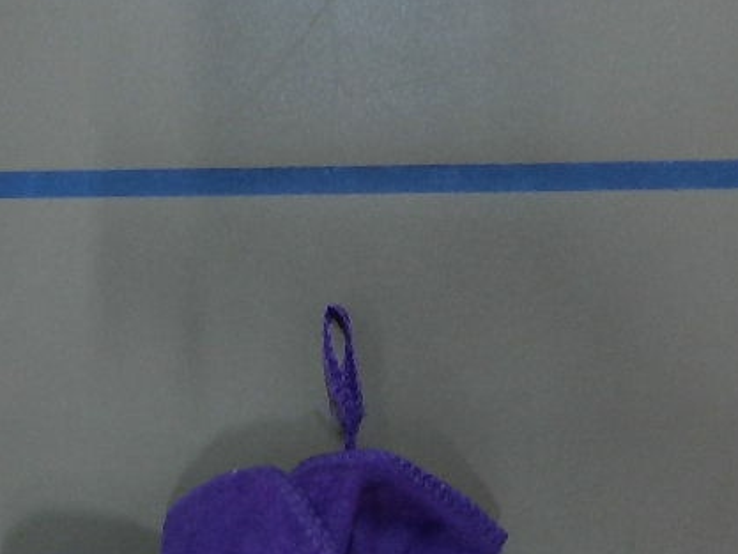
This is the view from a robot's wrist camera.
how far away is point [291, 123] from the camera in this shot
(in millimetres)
284
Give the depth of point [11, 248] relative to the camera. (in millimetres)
279
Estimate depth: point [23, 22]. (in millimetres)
287
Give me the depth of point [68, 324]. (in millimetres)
276
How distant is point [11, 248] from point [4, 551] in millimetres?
102
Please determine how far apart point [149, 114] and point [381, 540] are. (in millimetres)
163
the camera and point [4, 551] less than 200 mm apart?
no
